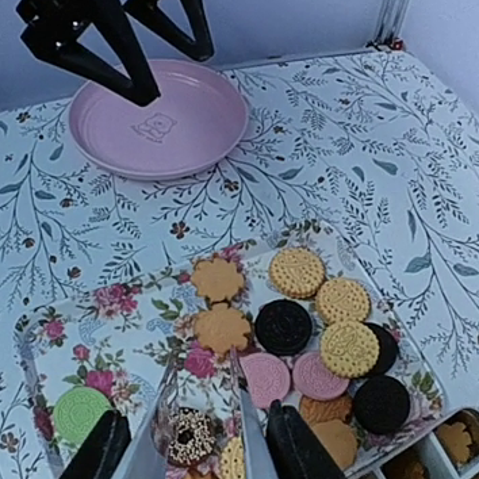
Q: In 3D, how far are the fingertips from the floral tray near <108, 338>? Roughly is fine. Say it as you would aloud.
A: Twenty-seven centimetres
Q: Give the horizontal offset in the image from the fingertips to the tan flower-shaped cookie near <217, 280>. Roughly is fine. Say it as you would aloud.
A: Two centimetres to the right
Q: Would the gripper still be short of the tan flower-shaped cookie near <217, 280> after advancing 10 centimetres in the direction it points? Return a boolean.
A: True
